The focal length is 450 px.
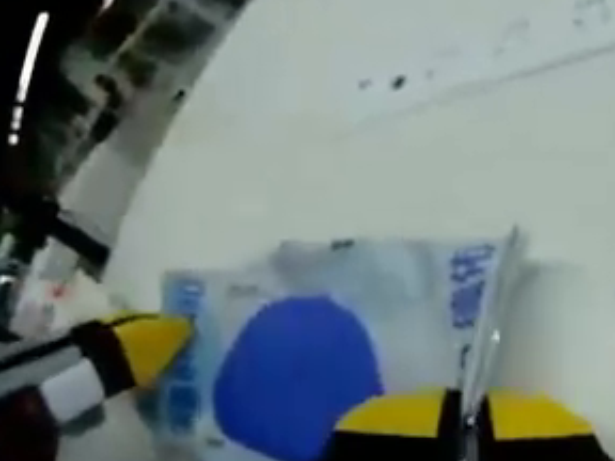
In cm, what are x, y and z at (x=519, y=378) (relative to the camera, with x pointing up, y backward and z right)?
(-4.8, -12.6, 6.3)

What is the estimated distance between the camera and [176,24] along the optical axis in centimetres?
189.3

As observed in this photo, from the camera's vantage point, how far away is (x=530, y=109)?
171mm

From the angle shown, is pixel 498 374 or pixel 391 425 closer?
pixel 391 425

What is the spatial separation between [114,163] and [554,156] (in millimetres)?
2033

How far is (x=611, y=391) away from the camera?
101mm

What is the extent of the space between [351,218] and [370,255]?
0.07 metres

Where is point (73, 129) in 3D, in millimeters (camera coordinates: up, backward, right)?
(1106, -4993, -2997)

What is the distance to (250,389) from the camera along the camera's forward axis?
19.4cm

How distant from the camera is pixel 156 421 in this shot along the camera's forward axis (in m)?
0.26

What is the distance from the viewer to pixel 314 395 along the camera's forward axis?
0.530 ft

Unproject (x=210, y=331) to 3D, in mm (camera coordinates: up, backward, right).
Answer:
(-53, -237, -54)

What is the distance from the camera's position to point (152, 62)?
2093 millimetres

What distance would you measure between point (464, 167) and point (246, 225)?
0.565 ft

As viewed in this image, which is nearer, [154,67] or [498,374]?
[498,374]

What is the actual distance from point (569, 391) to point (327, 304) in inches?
3.67

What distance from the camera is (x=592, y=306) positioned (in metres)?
0.12

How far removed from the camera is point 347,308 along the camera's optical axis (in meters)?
0.17

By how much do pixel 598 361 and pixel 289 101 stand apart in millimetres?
319

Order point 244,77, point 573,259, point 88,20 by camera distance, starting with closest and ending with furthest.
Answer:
point 573,259 < point 244,77 < point 88,20

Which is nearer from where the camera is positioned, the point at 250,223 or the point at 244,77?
the point at 250,223

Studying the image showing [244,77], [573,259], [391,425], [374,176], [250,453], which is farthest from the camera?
[244,77]
